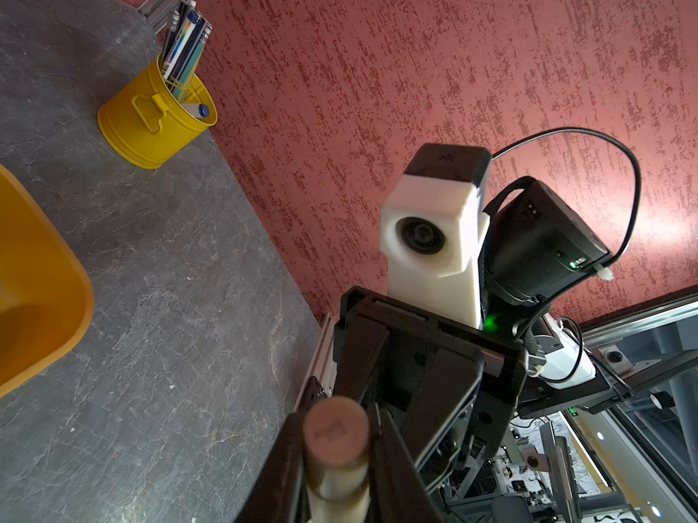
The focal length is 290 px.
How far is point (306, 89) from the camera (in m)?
0.63
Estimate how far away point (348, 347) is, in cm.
14.8
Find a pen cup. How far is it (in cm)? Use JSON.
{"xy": [147, 126], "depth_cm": 36.6}
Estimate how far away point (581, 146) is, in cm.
58.8
